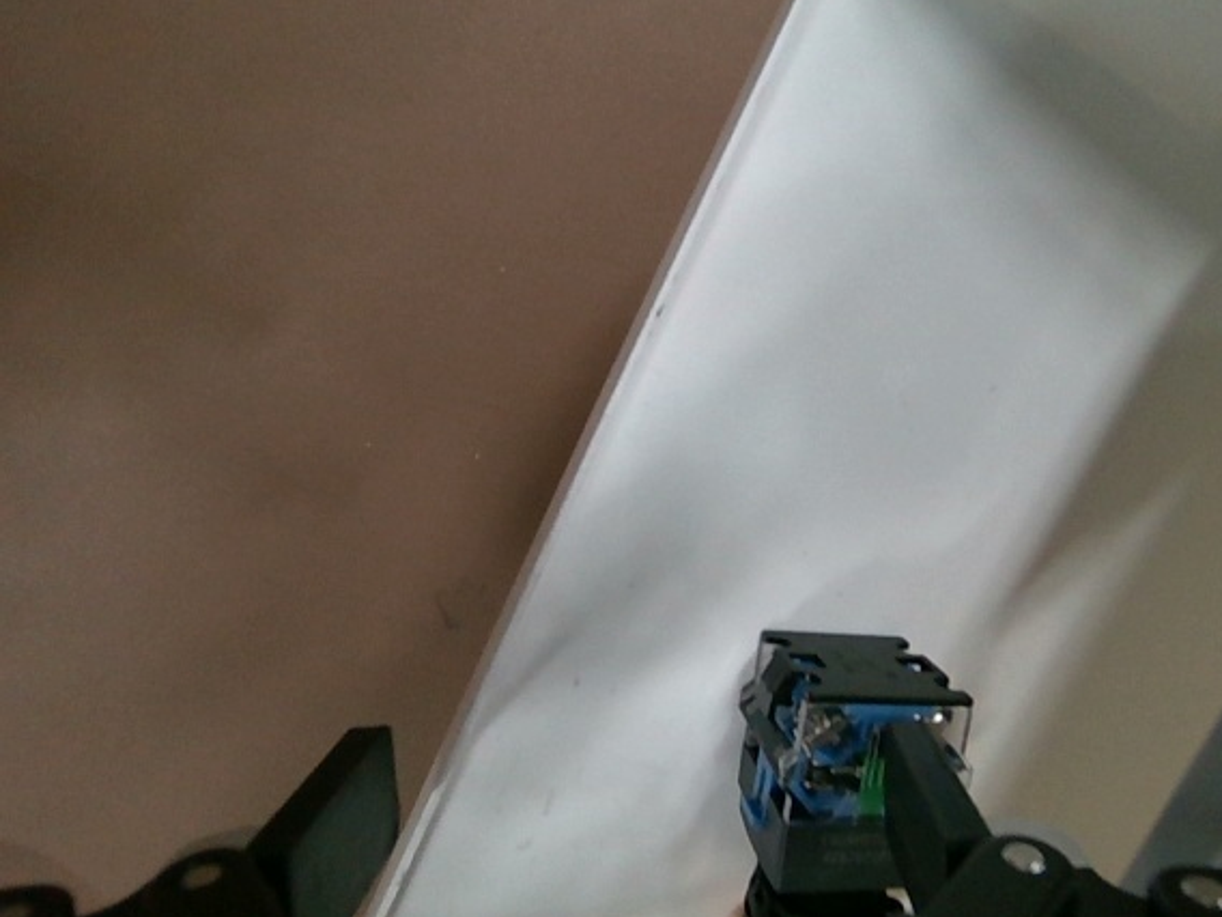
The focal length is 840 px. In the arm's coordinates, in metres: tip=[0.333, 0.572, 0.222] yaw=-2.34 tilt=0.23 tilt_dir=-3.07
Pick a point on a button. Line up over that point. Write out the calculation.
Button: at (837, 788)
Going straight down, the gripper lands at: (636, 724)
Error right in the picture ≈ 0.033 m
Error up in the picture ≈ 0.001 m
Picture right, in the arm's axes = (cos(yaw), sin(yaw)) = (cos(-2.34), sin(-2.34)) = (-0.696, -0.718)
Picture up, in the arm's axes = (-sin(yaw), cos(yaw)) = (0.718, -0.696)
Move = error right × picture right + error up × picture up = 0.033 × (-0.696, -0.718) + 0.001 × (0.718, -0.696) = (-0.022, -0.024) m
New position = tip + move = (0.333, 0.572) + (-0.022, -0.024) = (0.311, 0.548) m
Distance to move = √((-0.022)² + (-0.024)²) = 0.033 m
Lined up to begin with (within 0.02 m)? 0.033 ≥ 0.02, so no
